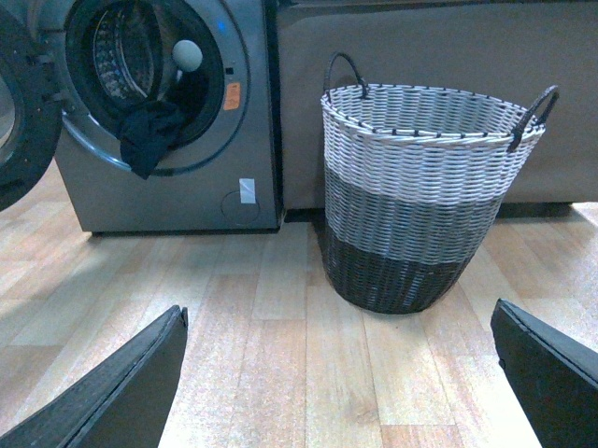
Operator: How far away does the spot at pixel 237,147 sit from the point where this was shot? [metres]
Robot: 0.957 m
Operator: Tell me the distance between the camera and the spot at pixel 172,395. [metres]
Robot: 0.092 m
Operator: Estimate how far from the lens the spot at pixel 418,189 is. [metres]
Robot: 0.660 m
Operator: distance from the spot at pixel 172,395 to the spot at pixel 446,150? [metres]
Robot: 0.609 m
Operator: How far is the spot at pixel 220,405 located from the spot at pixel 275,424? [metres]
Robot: 0.103 m
